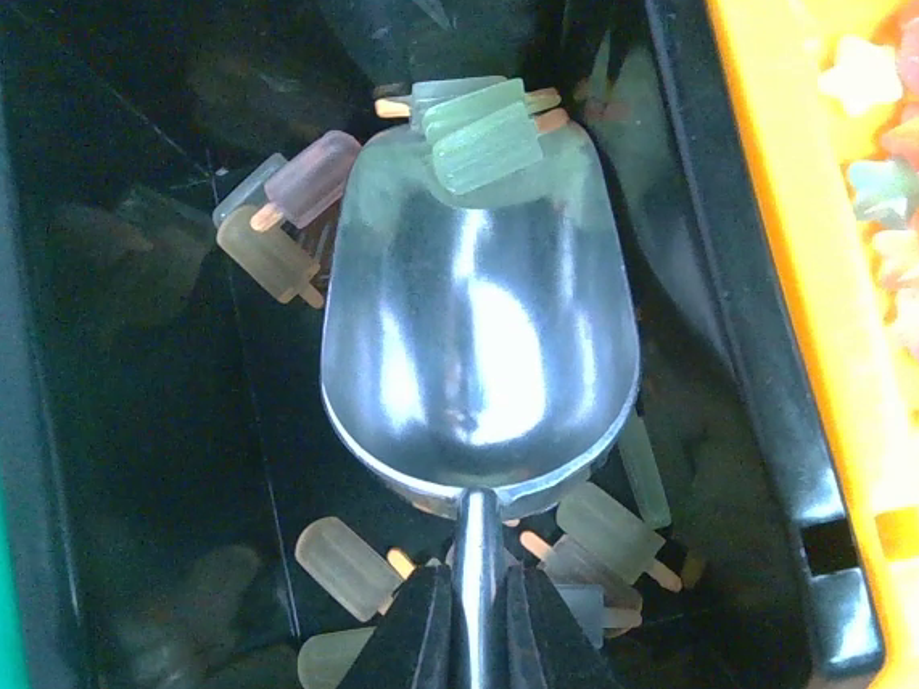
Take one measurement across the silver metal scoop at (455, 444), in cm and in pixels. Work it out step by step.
Physical size ≈ 4.4 cm
Opposite edges: (349, 447), (613, 442)
Size in the image = √((613 − 349)² + (447 − 442)²) = 264 px
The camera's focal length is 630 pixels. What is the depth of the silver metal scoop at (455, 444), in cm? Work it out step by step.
Distance = focal length × physical size ÷ size in the image = 630 × 4.4 ÷ 264 = 10.5 cm
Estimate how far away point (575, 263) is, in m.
0.121
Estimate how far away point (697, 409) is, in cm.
11.3
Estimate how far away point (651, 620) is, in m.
0.154
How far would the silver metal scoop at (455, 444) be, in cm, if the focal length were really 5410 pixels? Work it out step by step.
Distance = focal length × physical size ÷ size in the image = 5410 × 4.4 ÷ 264 = 90.2 cm
